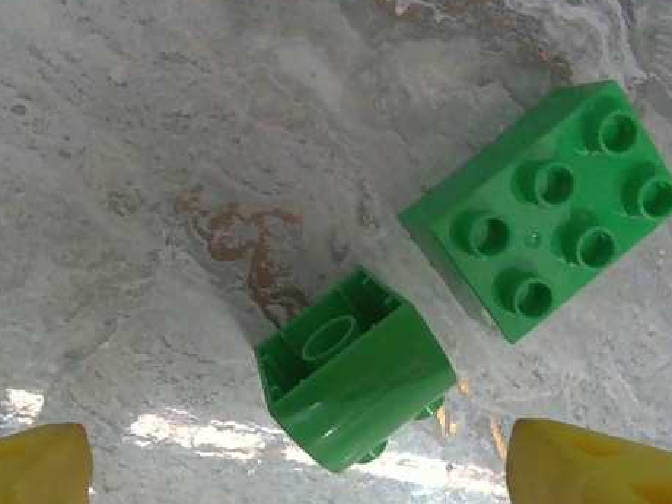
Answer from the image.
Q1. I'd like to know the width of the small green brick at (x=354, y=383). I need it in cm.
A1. It measures about 3.1 centimetres.

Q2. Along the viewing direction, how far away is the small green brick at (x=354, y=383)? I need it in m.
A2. Roughly 0.101 metres from the viewpoint.

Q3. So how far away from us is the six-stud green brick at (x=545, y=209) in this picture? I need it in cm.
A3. I'd estimate 11.4 centimetres.

